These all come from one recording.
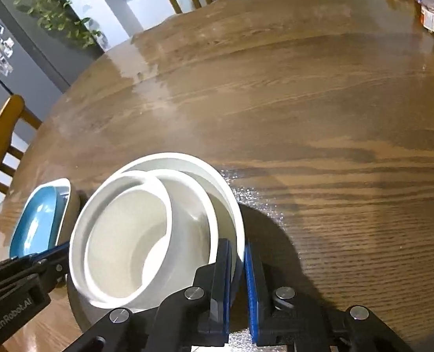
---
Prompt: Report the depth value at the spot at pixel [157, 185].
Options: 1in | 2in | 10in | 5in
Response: 5in

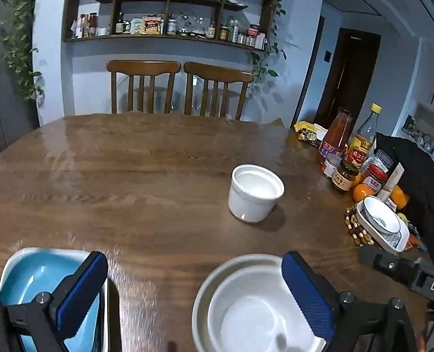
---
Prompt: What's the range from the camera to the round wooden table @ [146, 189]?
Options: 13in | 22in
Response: 13in

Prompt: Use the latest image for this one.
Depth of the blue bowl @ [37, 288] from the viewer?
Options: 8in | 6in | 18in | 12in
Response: 6in

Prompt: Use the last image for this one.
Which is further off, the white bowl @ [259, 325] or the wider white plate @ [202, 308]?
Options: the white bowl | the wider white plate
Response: the white bowl

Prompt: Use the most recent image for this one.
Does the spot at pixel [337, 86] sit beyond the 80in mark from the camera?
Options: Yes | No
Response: Yes

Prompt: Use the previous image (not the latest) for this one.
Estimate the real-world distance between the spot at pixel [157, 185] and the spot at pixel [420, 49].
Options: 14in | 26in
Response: 14in

